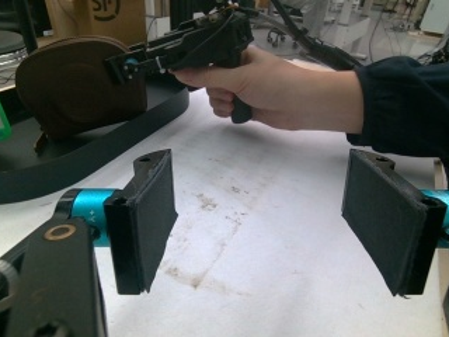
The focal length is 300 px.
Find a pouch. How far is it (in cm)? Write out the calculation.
Location: (76, 90)
Opposite edges: (67, 39), (93, 128)
Size in the image = sqrt((93 - 67)**2 + (128 - 39)**2) = 93 px
True size ~ 8.4 cm
Distance = focal length * true size / size in the image = 300 * 8.4 / 93 = 27.1 cm
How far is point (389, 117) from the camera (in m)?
0.282
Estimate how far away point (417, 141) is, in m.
0.285
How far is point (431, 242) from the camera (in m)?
0.073
